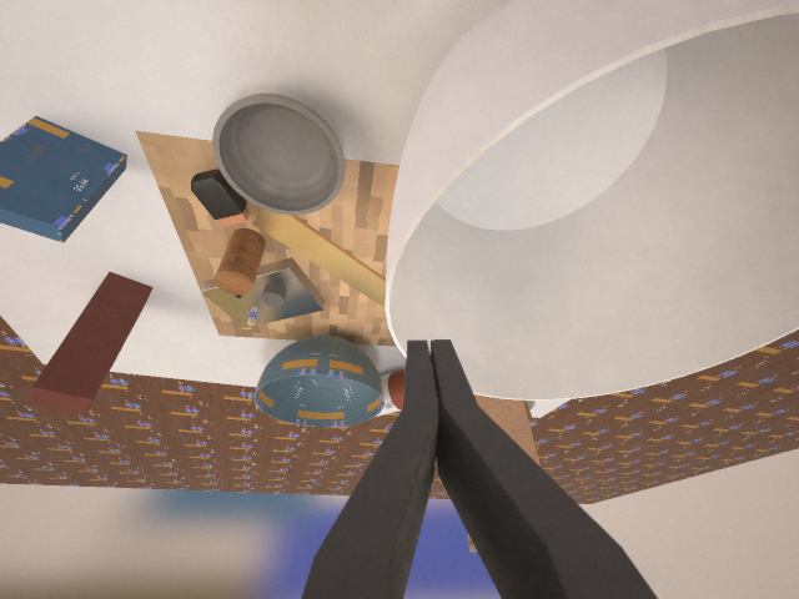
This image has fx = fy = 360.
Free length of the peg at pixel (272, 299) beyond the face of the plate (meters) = 0.014
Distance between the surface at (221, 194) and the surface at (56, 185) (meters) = 0.097
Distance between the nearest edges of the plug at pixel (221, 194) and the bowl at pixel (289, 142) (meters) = 0.017
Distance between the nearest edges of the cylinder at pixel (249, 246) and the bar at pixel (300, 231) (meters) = 0.009
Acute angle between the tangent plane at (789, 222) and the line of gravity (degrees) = 5
